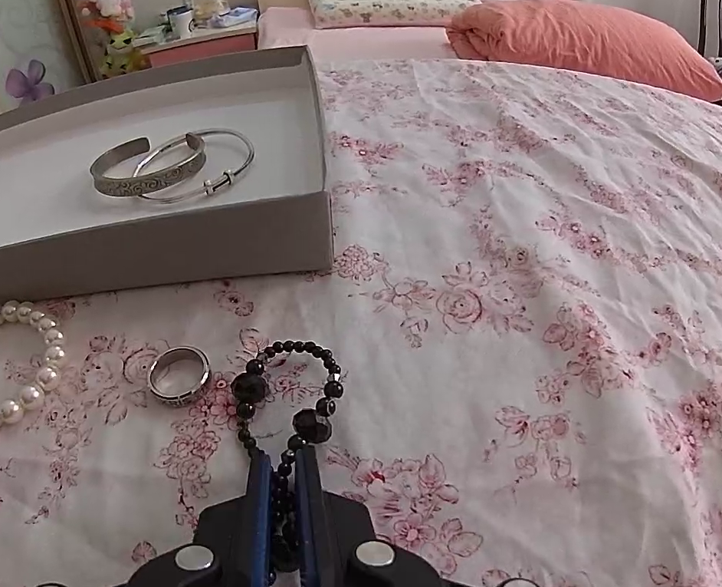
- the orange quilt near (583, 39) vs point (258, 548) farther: The orange quilt near (583, 39).
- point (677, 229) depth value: 20.8 cm.
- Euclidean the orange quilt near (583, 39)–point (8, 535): 124.3 cm.
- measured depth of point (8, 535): 10.0 cm.
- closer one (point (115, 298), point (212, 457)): Point (212, 457).
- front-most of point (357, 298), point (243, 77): Point (357, 298).
